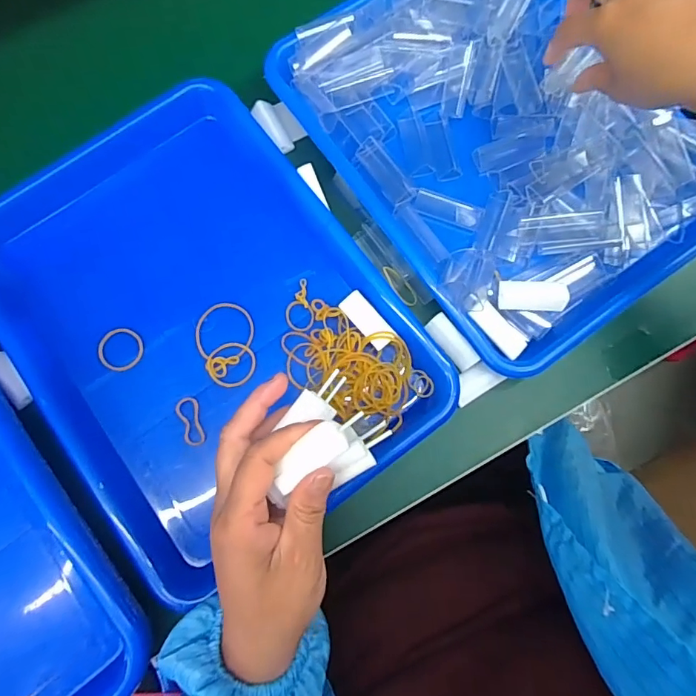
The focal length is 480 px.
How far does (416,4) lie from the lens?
38.2 cm

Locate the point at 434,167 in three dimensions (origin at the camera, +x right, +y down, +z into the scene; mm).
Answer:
(71, -149, 389)

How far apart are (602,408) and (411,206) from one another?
2.510 ft

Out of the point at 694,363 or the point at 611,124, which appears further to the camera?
the point at 694,363

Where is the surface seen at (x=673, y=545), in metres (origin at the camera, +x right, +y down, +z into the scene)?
(0.205, 0.124, 0.318)

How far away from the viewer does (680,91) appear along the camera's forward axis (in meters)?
0.274

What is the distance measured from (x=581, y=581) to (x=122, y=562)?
0.270 m

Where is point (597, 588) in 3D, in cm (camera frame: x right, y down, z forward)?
(12.1, 11.6, 24.3)

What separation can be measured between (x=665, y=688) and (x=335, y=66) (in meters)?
0.430

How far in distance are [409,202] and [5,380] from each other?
33.0cm

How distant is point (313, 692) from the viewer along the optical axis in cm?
26.8

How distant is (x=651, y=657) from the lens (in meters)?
0.204

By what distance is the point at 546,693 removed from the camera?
0.921 ft

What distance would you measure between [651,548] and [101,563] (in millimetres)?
353

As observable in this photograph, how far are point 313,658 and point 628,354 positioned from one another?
0.311 metres

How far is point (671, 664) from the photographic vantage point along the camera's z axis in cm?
19.6

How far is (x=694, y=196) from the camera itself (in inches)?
14.55

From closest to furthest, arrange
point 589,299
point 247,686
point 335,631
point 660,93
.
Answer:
point 247,686 < point 660,93 < point 335,631 < point 589,299

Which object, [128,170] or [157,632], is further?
[128,170]

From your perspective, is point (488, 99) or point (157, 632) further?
point (488, 99)

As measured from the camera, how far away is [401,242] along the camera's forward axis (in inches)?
14.19

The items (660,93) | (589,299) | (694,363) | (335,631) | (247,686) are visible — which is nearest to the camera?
(247,686)

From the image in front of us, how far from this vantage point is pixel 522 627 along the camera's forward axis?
0.296 metres
